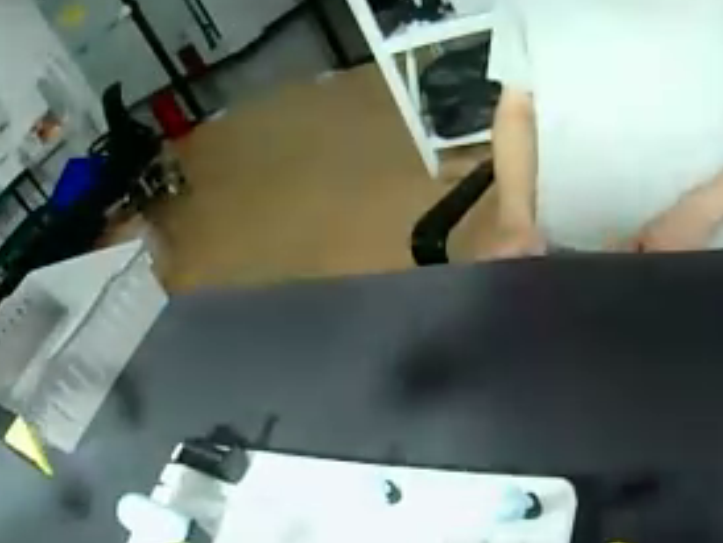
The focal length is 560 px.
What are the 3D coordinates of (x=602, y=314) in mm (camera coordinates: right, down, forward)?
(153, 25, 332)

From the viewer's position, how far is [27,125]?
3.957 m

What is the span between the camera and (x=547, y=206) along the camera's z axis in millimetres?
797

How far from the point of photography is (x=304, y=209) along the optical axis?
2.411 metres

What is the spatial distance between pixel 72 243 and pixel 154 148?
116.0cm

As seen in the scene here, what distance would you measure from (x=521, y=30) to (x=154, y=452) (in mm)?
723

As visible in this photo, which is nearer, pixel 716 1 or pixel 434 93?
pixel 716 1

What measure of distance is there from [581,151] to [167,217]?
2.872 meters

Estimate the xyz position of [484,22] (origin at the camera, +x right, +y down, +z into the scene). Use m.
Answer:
(0.370, -0.820, 1.655)

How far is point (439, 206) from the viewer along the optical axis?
859 mm

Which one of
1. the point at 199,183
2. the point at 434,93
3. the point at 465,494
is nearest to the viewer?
the point at 465,494

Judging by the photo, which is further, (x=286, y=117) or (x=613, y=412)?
(x=286, y=117)

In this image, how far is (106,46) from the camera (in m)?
4.205

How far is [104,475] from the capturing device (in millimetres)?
439

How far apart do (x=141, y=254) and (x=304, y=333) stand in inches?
9.74

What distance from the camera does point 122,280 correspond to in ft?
1.867

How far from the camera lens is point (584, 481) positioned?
9.98 inches

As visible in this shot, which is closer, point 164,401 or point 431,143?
point 164,401

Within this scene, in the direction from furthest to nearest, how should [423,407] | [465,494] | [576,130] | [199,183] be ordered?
1. [199,183]
2. [576,130]
3. [423,407]
4. [465,494]

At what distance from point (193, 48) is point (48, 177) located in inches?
61.55

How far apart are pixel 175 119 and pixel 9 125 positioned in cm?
144.0

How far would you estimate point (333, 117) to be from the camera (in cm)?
321.7

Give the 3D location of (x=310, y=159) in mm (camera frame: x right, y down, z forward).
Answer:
(-268, -581, 2844)
